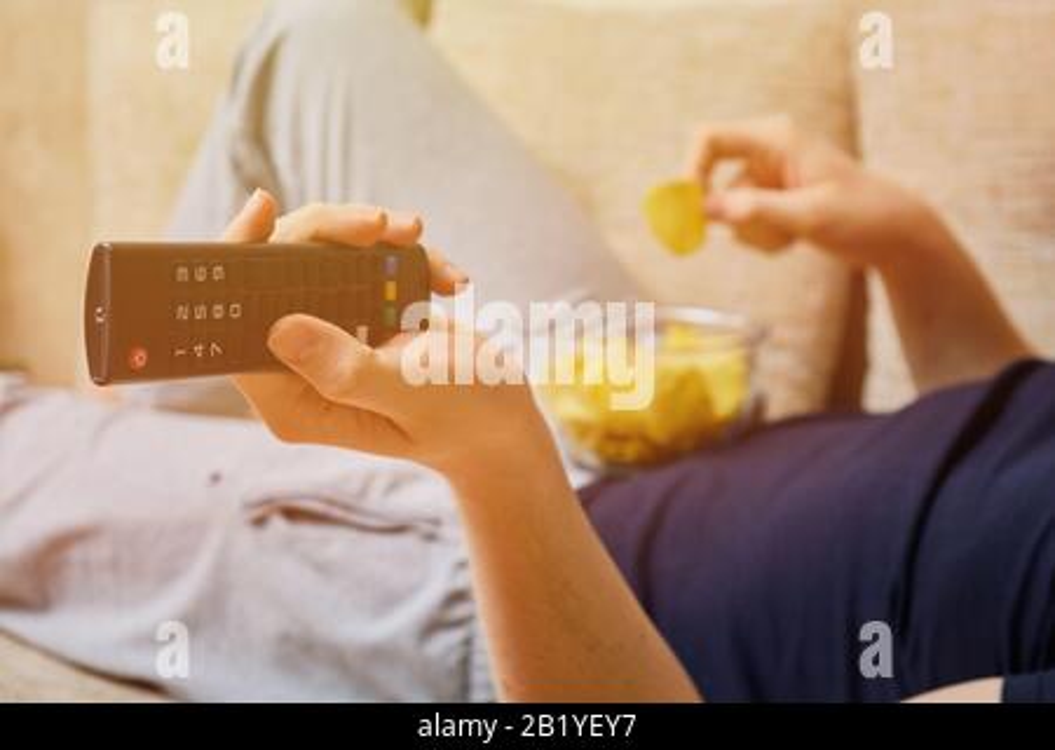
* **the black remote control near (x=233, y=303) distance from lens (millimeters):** 827
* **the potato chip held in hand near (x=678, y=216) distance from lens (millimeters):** 1311
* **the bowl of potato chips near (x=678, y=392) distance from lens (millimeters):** 1172
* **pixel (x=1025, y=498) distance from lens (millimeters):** 1025
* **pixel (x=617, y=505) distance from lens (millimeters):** 1122
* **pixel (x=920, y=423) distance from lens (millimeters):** 1126
